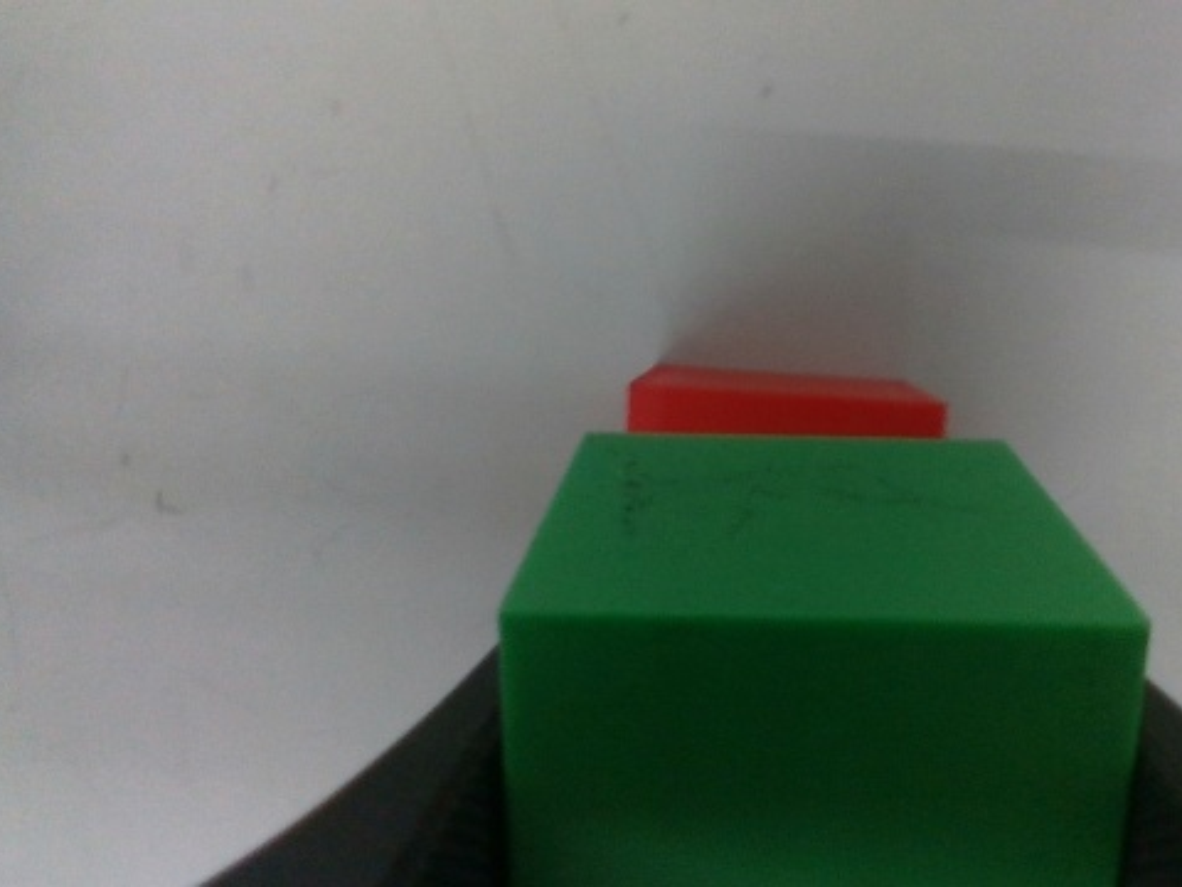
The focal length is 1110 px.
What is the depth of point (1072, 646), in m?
0.09
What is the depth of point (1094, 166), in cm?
21.1
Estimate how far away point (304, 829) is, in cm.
8.1
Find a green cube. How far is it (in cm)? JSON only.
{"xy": [826, 629], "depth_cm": 8.9}
